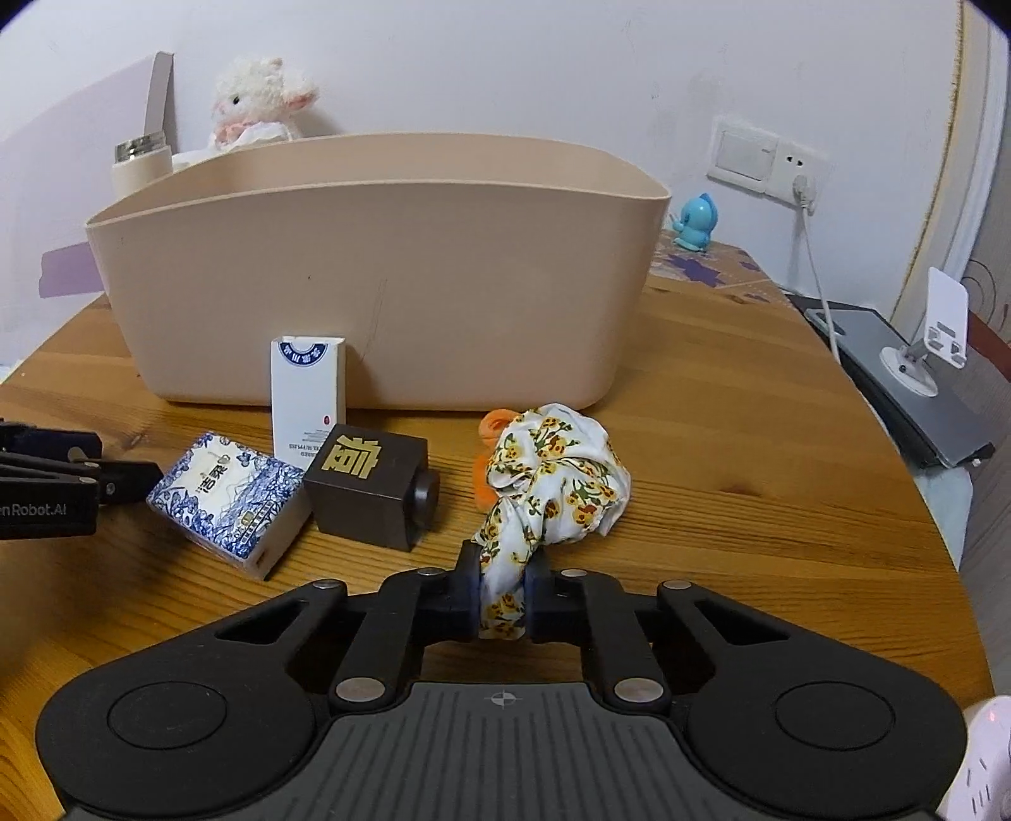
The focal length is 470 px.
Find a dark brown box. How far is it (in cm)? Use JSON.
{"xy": [370, 483], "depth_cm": 16.1}
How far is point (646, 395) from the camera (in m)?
0.270
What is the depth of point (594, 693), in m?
0.058
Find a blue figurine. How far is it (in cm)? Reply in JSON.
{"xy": [696, 223], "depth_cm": 47.8}
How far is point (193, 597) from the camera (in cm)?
15.1
